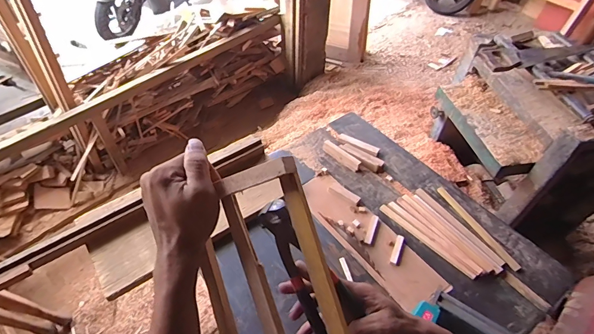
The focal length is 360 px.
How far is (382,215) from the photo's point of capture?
0.997 metres

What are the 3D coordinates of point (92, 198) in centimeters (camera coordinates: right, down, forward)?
(-114.1, 17.5, 202.5)

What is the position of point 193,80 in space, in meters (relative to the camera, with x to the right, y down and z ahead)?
(-0.640, -0.536, 2.244)

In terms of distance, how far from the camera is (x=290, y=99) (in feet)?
9.221

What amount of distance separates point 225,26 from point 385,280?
186.7 centimetres

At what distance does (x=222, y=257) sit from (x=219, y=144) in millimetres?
1672

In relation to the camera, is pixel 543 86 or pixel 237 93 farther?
pixel 237 93

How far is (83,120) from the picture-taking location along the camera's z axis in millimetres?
1834

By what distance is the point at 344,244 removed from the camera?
934mm

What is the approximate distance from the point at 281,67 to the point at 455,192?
191.8 centimetres

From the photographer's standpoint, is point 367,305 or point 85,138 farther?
point 85,138

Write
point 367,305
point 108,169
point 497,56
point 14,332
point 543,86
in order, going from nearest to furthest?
point 367,305
point 543,86
point 497,56
point 14,332
point 108,169

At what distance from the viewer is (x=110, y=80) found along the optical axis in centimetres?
187.9

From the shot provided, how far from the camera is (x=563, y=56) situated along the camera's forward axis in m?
1.436

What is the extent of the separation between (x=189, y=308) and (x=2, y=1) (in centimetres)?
178.9

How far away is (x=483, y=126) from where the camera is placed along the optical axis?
1451mm

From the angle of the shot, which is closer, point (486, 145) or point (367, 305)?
point (367, 305)

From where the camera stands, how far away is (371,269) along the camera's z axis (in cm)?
89.1

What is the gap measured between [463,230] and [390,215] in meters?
0.191

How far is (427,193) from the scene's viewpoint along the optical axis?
1051 millimetres

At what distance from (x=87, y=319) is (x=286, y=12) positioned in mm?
1997

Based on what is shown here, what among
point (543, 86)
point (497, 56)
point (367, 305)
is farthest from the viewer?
point (497, 56)

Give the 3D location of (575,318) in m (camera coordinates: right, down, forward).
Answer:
(0.987, 0.535, 1.275)
